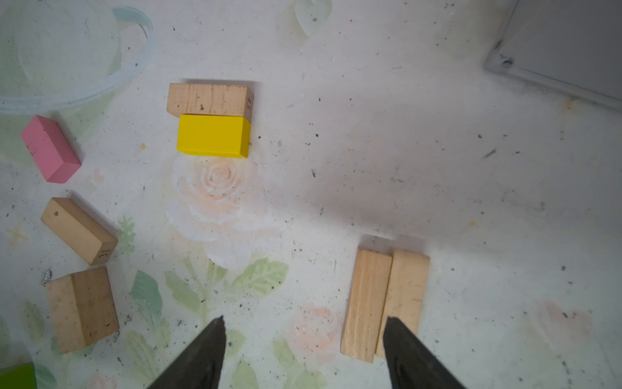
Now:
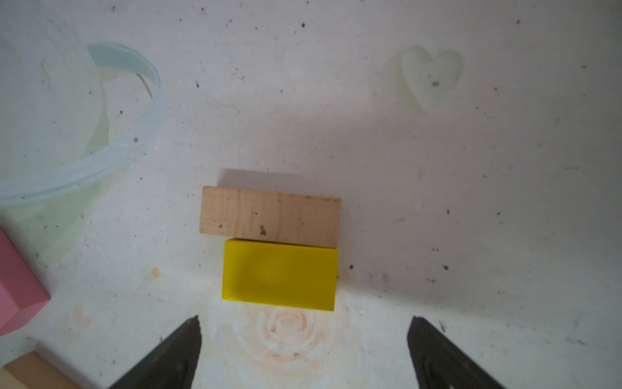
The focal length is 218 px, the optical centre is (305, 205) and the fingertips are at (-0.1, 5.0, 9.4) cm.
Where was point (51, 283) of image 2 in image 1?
[82, 155]
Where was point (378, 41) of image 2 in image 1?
out of view
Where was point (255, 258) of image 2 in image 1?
[196, 125]
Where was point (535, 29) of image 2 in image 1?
out of view
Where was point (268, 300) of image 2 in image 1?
[203, 149]
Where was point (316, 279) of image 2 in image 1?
[230, 134]
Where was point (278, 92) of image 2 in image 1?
[221, 30]
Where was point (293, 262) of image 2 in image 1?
[218, 126]
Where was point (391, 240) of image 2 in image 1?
[284, 119]
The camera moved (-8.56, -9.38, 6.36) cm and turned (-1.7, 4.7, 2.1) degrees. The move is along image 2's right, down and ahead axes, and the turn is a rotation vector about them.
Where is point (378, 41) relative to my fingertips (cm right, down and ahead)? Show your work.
In image 1: out of view, so can't triangulate
Estimated depth ≈ 12.5 cm
Right of the camera ≈ 4.2 cm
Down from the camera ≈ -8.8 cm
Offset = (right, down, depth) − fingertips = (4.2, -8.8, 12.5) − (-0.1, 5.0, 9.4) = (4.3, -13.8, 3.1) cm
Would closing now pinch that exact spot? no
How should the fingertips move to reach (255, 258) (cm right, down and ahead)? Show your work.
In image 1: (196, 125)
Lens distortion: small, but non-square pixels can throw off triangulation
Estimated depth ≈ 11.5 cm
Right of the camera ≈ -2.6 cm
Down from the camera ≈ 2.6 cm
Offset = (right, down, depth) − fingertips = (-2.6, 2.6, 11.5) − (-0.1, 5.0, 9.4) = (-2.5, -2.4, 2.1) cm
Would closing now pinch that exact spot? no
